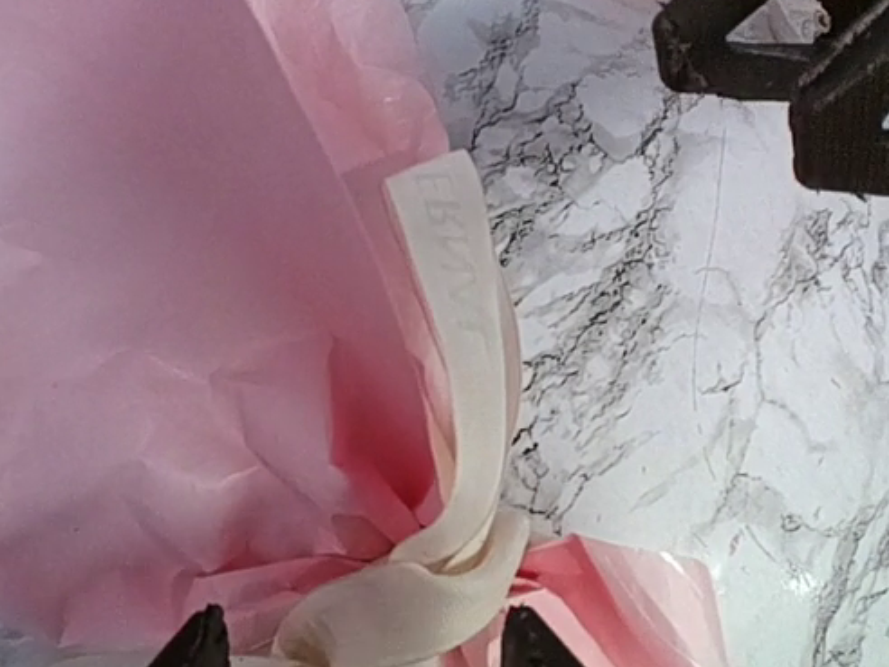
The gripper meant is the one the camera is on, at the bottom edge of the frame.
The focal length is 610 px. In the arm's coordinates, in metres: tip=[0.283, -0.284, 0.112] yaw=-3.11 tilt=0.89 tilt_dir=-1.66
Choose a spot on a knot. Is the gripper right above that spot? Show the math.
Knot: at (402, 601)
Spot straight below the gripper: (345, 629)
Offset right in the image: about 0.011 m
Offset up in the image: about 0.007 m
Image right, in the arm's axes = (cos(yaw), sin(yaw)) = (cos(-3.11), sin(-3.11)) = (-1.000, -0.032)
Image up, in the arm's axes = (-sin(yaw), cos(yaw)) = (0.032, -1.000)
Move = offset right * image right + offset up * image up = 0.011 * (-1.000, -0.032) + 0.007 * (0.032, -1.000) = (-0.011, -0.007) m
New position = tip + move = (0.283, -0.284) + (-0.011, -0.007) = (0.272, -0.291) m
Length of the move = sqrt((-0.011)^2 + (-0.007)^2) = 0.013 m
Lined up (within 0.02 m)? 0.013 < 0.02, so yes
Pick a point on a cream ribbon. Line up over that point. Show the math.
Cream ribbon: at (465, 347)
Spot straight below the gripper: (345, 629)
Offset right in the image: about 0.024 m
Offset up in the image: about 0.057 m
Image right, in the arm's axes = (cos(yaw), sin(yaw)) = (cos(-3.11), sin(-3.11)) = (-1.000, -0.032)
Image up, in the arm's axes = (-sin(yaw), cos(yaw)) = (0.032, -1.000)
Move = offset right * image right + offset up * image up = 0.024 * (-1.000, -0.032) + 0.057 * (0.032, -1.000) = (-0.022, -0.058) m
New position = tip + move = (0.283, -0.284) + (-0.022, -0.058) = (0.261, -0.342) m
Length of the move = sqrt((-0.022)^2 + (-0.058)^2) = 0.062 m
Already lined up (within 0.02 m)? 0.062 >= 0.02, so no
